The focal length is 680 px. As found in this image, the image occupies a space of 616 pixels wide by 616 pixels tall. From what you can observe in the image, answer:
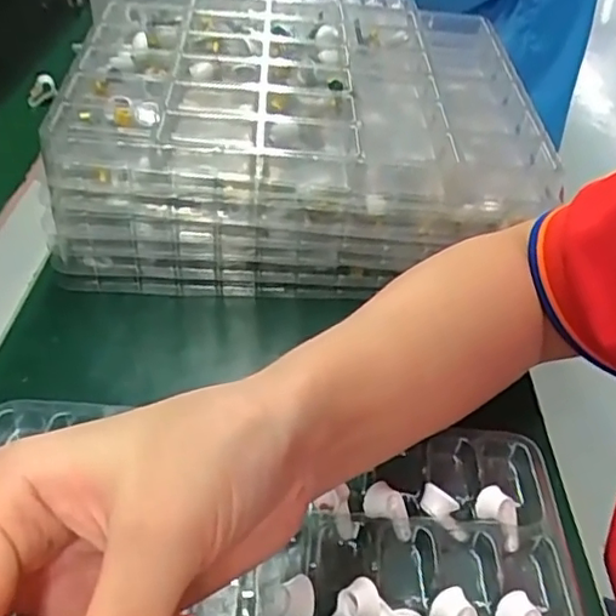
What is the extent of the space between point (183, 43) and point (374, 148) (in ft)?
0.636

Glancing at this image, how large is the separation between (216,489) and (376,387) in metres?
0.088

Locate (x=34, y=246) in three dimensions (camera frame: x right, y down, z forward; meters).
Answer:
(-0.164, -0.036, 0.411)

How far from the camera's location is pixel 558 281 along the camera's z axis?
305 mm

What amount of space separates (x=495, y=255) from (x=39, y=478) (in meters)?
0.241

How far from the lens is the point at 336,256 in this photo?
1.375 ft

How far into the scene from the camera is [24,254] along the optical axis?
41.7 cm

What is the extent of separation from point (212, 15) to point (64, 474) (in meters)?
0.461

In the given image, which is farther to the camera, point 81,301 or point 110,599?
point 81,301

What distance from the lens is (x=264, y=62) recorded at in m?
0.473

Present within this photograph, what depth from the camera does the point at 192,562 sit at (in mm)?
156

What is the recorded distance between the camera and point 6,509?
0.527 feet

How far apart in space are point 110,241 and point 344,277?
0.472 feet

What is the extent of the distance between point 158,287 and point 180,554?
288 millimetres

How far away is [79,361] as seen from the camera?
38.0 centimetres

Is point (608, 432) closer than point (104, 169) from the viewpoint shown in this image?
No

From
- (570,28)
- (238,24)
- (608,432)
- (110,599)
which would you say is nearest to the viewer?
(110,599)

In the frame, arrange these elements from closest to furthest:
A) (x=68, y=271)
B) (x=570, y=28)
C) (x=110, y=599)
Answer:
1. (x=110, y=599)
2. (x=68, y=271)
3. (x=570, y=28)

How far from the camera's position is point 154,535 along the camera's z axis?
6.06 inches

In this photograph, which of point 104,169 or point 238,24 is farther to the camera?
point 238,24

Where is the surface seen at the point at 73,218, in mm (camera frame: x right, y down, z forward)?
(-136, -51, 399)

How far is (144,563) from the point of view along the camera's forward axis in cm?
15.1

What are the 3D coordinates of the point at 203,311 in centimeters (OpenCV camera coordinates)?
(-6.7, 0.2, 43.7)
